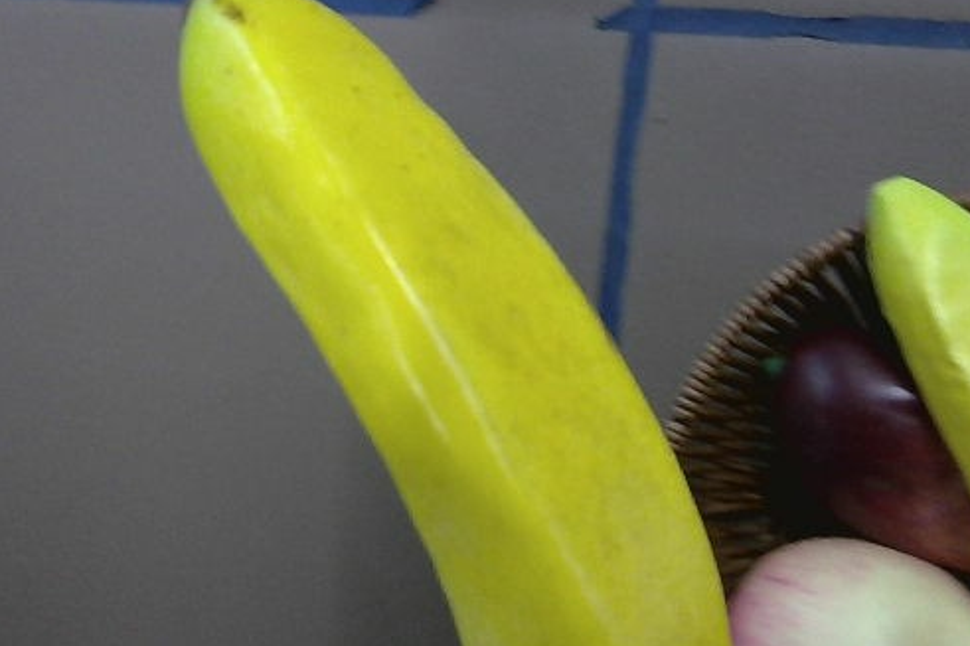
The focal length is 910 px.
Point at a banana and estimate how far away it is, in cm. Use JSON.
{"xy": [492, 394], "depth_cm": 12.2}
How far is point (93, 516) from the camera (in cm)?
40.3
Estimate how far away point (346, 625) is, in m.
0.374
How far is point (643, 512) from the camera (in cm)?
12.6
